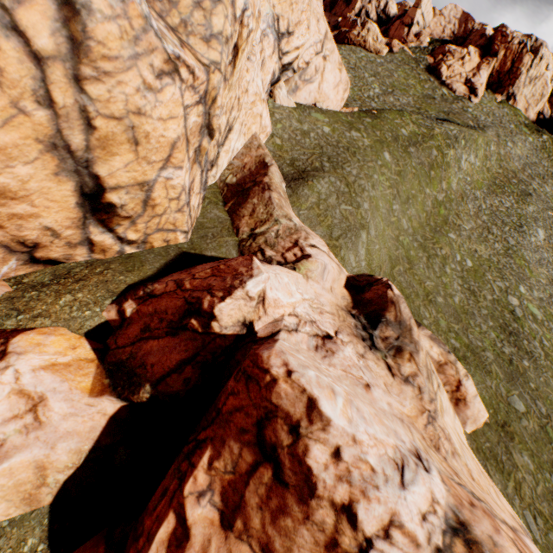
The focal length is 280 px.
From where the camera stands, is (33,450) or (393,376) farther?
(393,376)

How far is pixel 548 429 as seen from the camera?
773 inches

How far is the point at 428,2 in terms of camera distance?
197 feet

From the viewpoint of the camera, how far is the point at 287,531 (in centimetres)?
684

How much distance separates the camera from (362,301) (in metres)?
18.0

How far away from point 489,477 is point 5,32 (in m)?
26.8

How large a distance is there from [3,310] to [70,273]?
9.00 feet

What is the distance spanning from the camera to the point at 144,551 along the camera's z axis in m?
6.83

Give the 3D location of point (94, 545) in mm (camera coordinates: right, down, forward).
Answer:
(-5201, 7696, 7906)

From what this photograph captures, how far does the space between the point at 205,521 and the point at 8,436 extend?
6274 millimetres

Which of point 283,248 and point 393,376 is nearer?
point 393,376

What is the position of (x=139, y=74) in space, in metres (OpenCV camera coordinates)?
(-4.38, -6.45, 8.84)

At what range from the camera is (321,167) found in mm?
23297

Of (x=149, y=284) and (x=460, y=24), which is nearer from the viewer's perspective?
(x=149, y=284)

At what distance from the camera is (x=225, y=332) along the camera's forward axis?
10.9m

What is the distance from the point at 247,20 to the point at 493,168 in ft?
159

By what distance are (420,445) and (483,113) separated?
67262 mm

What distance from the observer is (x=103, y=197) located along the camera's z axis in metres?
11.1

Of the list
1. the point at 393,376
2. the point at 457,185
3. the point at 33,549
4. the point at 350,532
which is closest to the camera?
the point at 350,532

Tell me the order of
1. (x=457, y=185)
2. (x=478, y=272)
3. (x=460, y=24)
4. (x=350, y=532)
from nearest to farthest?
1. (x=350, y=532)
2. (x=478, y=272)
3. (x=457, y=185)
4. (x=460, y=24)

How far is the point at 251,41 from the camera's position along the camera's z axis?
14953mm

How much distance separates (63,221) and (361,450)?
13130mm

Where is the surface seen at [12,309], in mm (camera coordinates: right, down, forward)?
(-10129, 1276, 10609)
